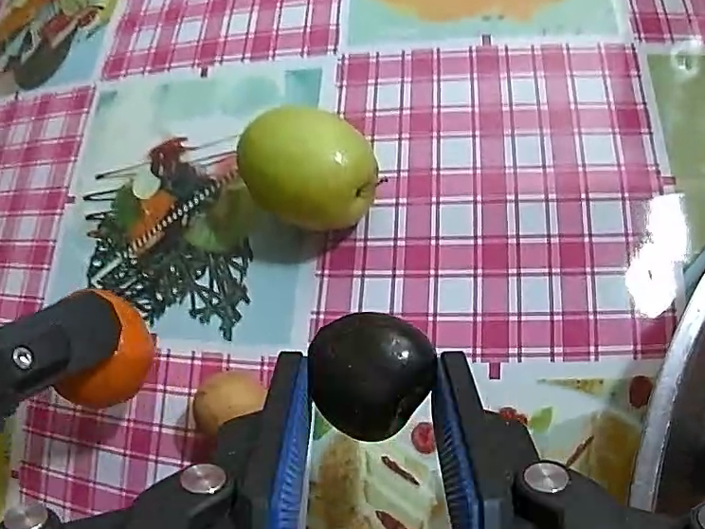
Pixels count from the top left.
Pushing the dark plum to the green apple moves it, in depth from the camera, farther
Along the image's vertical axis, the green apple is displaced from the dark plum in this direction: up.
